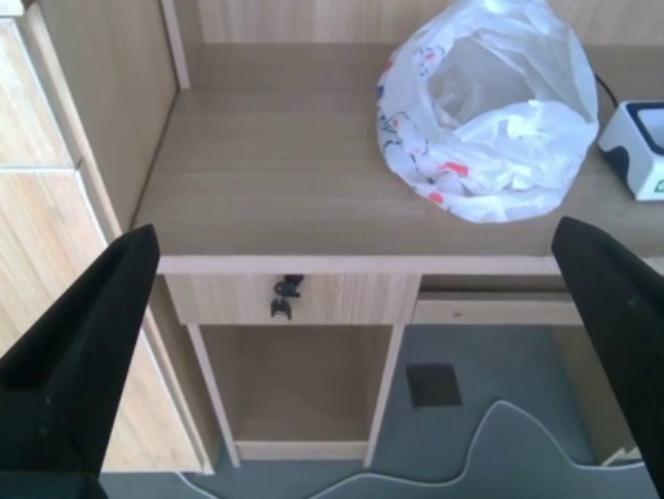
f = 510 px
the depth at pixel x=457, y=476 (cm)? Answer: It's about 107 centimeters away.
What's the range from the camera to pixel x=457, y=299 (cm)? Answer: Estimated at 62 centimeters.
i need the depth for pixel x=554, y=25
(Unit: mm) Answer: Around 666 millimeters.
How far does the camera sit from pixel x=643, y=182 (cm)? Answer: About 59 centimeters.
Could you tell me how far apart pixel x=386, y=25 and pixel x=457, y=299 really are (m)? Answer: 0.46 meters or so.
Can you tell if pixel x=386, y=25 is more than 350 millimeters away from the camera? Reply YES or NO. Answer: YES
